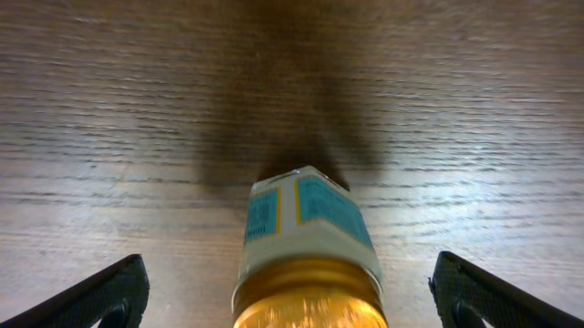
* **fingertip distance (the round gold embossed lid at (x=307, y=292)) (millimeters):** 32
